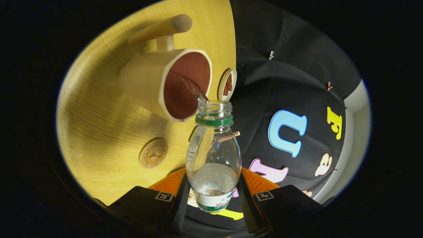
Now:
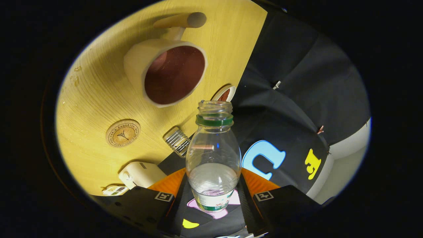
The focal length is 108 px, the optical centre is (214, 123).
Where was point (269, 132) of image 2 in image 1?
[283, 100]
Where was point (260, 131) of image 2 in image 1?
[274, 102]
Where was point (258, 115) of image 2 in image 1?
[266, 88]
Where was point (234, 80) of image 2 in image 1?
[231, 63]
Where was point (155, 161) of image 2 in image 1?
hidden
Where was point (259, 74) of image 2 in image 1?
[250, 50]
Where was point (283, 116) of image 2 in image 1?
[290, 82]
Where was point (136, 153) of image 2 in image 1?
[171, 165]
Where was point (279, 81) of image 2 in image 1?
[272, 51]
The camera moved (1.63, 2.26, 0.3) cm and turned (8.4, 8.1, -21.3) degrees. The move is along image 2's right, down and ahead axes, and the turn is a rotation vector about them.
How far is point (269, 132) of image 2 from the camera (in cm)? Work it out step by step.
In image 1: (283, 100)
Lens distortion: too large to triangulate
Estimated depth: about 76.1 cm
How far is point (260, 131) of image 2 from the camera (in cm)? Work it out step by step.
In image 1: (274, 102)
Lens distortion: too large to triangulate
Estimated depth: about 75.3 cm
